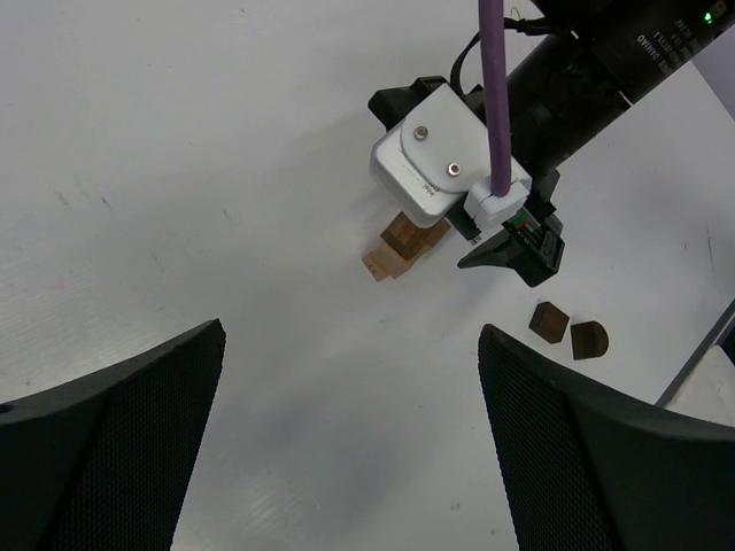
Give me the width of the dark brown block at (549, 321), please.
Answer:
0.032 meters
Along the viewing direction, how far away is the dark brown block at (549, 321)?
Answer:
0.429 meters
